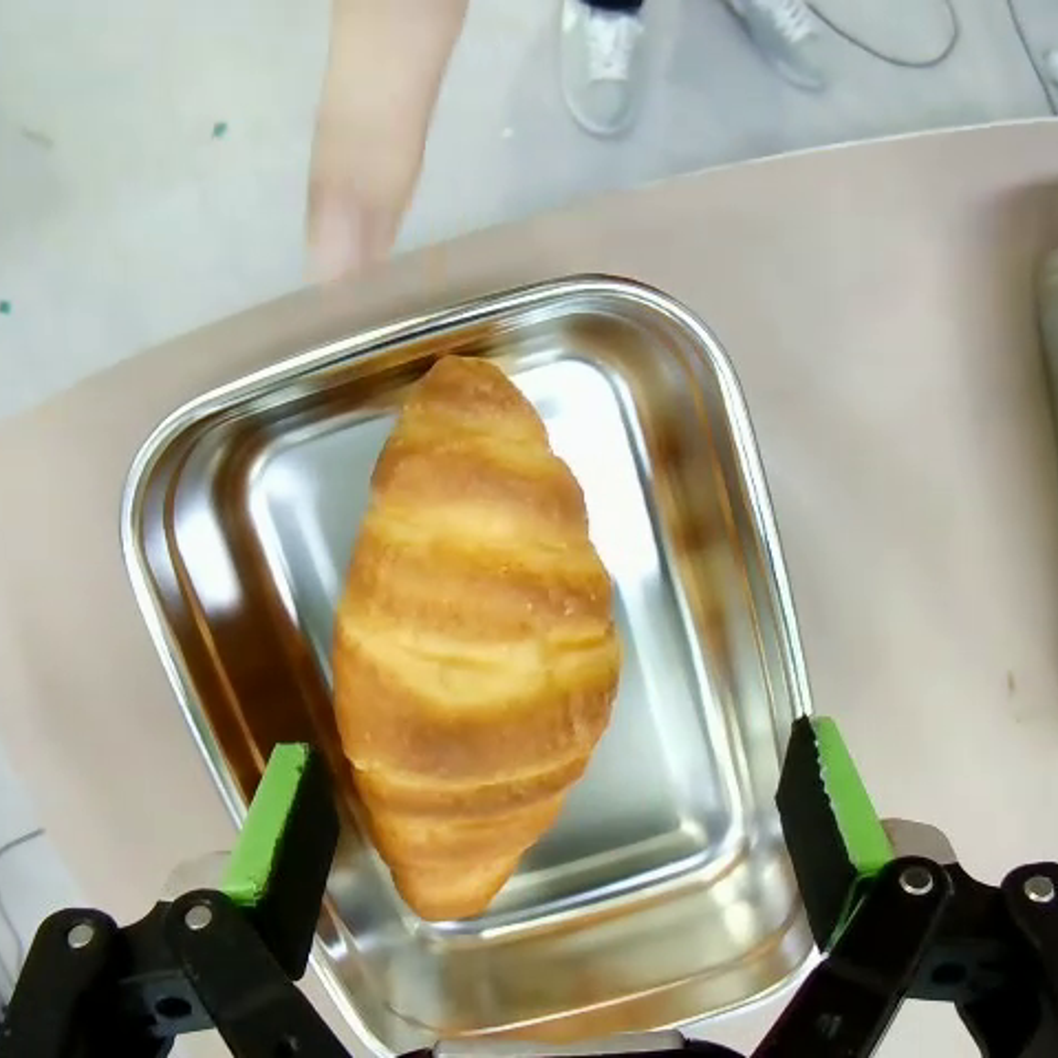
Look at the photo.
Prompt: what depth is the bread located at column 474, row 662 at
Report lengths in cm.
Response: 16.4 cm.

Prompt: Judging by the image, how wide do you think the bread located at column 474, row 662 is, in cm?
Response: 6.5 cm.

